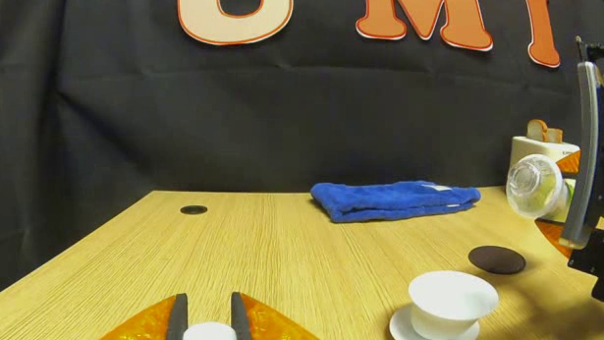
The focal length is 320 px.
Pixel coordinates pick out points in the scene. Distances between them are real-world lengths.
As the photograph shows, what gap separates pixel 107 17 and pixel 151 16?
12.5 centimetres

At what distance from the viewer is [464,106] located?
731mm

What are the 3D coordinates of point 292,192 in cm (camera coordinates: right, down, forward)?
(-2.3, 6.2, 77.7)

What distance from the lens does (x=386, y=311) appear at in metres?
0.313

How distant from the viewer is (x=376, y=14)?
66.6 centimetres

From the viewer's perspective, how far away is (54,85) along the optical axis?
577 mm

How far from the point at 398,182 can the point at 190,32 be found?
0.655 meters

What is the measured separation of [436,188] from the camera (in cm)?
69.0

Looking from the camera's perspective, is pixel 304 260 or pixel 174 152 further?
pixel 174 152

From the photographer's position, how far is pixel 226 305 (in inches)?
12.06

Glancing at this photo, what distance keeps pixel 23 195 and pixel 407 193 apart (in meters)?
0.828

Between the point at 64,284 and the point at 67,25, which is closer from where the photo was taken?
the point at 64,284

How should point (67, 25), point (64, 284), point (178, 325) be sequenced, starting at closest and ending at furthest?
point (178, 325)
point (64, 284)
point (67, 25)

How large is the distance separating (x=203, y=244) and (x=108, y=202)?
0.449 m

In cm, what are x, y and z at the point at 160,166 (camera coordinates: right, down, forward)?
(-35.6, -0.9, 73.6)

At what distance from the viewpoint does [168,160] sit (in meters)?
0.734

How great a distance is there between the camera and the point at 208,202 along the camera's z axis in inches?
26.77

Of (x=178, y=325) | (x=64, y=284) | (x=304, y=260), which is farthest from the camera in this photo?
(x=304, y=260)

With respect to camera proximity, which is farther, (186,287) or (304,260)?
(304,260)

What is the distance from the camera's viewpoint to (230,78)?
27.26 inches

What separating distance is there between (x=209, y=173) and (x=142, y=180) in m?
0.188

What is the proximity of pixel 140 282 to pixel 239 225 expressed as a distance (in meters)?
0.256

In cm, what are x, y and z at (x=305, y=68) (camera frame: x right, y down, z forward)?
(2.0, -26.4, 69.8)
